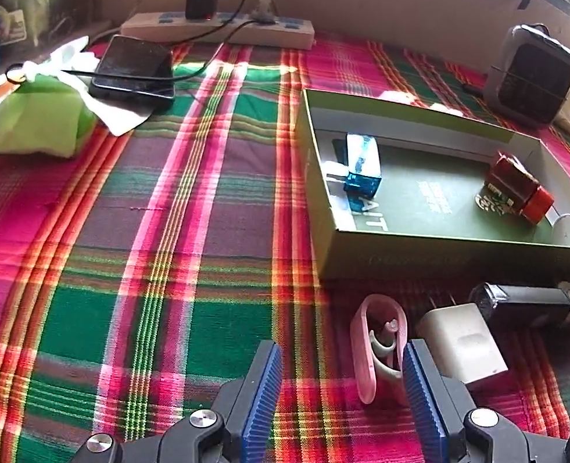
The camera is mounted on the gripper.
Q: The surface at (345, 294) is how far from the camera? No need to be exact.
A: Close to 17 cm.
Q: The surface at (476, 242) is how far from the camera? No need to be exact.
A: Close to 16 cm.
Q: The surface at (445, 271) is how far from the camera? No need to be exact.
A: Close to 18 cm.
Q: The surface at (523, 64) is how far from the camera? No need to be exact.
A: Close to 34 cm.
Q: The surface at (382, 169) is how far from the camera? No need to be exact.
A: Close to 25 cm.
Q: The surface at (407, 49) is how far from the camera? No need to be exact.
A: Close to 51 cm.
